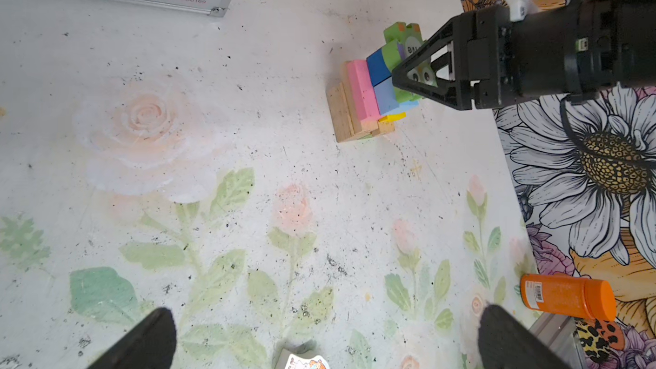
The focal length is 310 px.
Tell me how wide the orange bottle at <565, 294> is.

roughly 54 mm

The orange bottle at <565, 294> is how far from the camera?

roughly 466 mm

